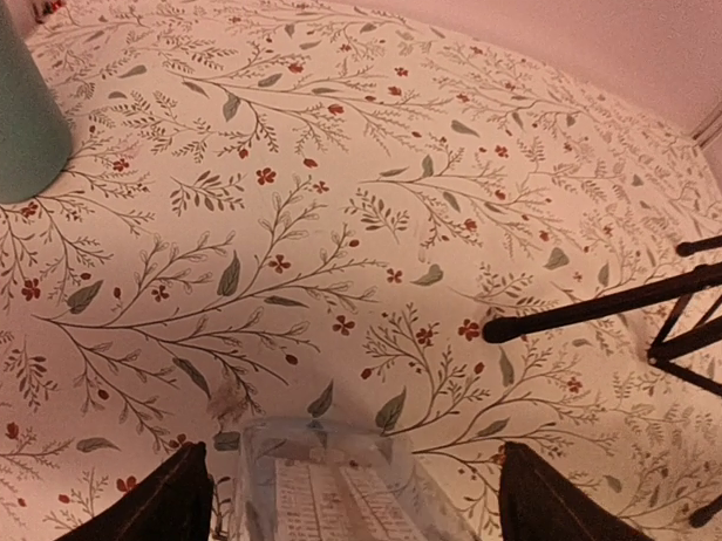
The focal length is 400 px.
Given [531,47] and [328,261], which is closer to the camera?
[328,261]

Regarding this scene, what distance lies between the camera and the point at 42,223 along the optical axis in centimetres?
25.1

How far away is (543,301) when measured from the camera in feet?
1.019

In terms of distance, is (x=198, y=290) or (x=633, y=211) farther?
(x=633, y=211)

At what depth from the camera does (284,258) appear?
0.923 feet

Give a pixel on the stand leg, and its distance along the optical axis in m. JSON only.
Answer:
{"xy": [604, 314], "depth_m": 0.219}

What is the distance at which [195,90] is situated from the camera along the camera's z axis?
338 mm

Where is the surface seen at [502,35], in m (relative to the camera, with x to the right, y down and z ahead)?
(0.206, -0.339, 0.486)

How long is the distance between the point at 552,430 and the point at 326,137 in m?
0.306

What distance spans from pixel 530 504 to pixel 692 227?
554 millimetres

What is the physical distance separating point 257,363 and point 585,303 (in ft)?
0.702

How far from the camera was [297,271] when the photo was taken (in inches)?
10.98

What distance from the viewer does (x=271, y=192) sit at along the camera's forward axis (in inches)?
11.93

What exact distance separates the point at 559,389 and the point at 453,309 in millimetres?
110

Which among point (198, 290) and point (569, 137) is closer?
point (198, 290)

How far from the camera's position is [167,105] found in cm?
32.4

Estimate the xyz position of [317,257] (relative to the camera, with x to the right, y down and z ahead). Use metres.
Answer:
(-0.032, -0.010, 0.287)

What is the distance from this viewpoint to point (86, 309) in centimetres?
23.3
